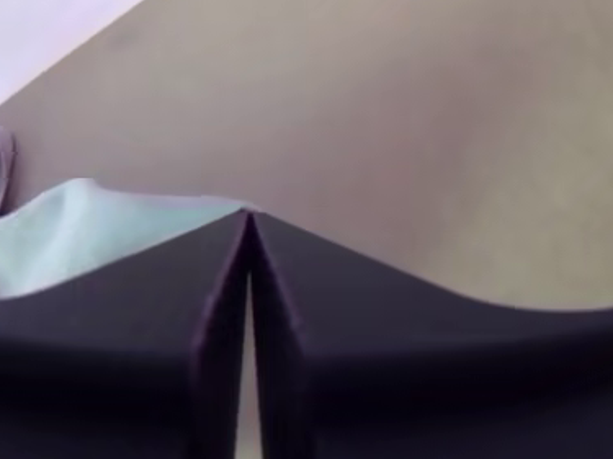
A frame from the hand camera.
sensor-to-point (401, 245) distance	11.0 in
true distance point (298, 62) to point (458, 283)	7.4 in
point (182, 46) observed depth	16.7 in
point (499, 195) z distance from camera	10.6 in
